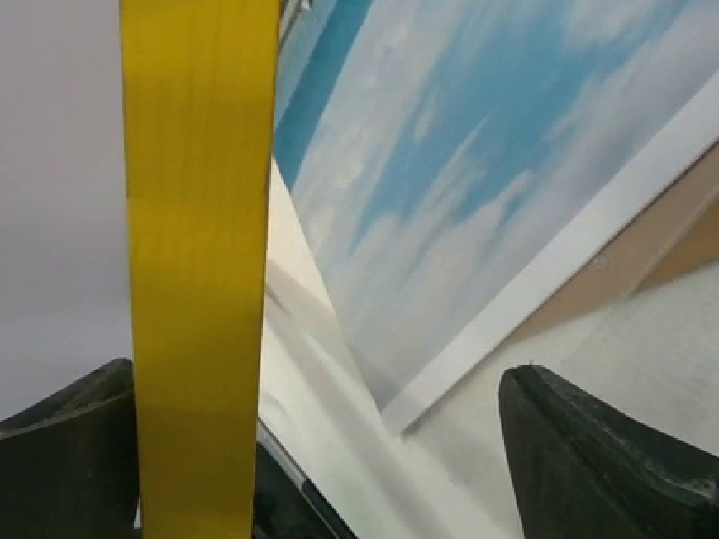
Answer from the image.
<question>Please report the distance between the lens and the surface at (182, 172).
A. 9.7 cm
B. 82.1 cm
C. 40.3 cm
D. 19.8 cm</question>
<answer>A</answer>
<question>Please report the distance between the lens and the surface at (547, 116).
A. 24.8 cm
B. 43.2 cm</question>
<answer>A</answer>
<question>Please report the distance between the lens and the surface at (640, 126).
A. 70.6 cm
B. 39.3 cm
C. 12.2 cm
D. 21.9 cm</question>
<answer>D</answer>
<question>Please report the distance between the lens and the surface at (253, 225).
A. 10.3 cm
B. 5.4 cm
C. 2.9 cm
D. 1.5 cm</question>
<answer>A</answer>
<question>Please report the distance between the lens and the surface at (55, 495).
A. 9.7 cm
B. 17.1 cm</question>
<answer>A</answer>
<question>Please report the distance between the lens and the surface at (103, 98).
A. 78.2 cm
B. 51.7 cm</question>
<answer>B</answer>
